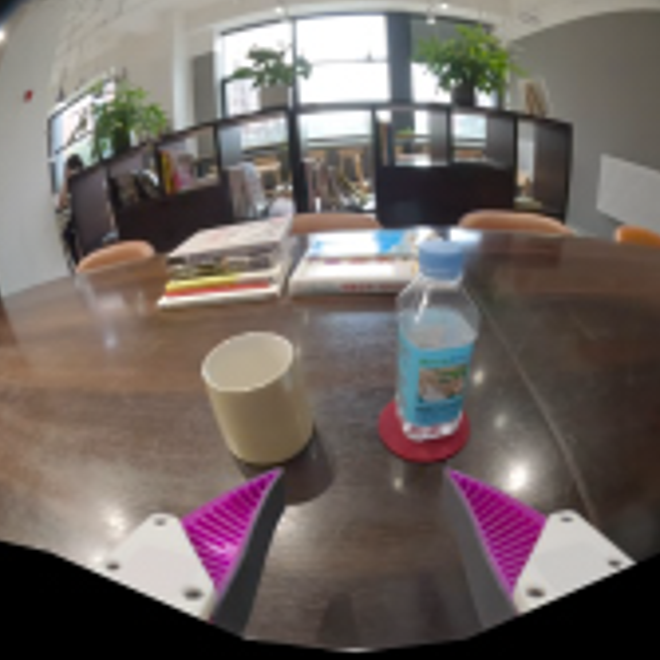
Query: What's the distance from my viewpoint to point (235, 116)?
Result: Estimated at 55 inches.
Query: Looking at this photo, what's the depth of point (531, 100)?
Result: Roughly 54 inches.
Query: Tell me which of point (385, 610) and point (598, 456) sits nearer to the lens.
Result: Looks like point (385, 610).
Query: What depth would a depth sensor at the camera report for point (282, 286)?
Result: Somewhere near 24 inches.
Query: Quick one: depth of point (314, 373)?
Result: That's 16 inches.
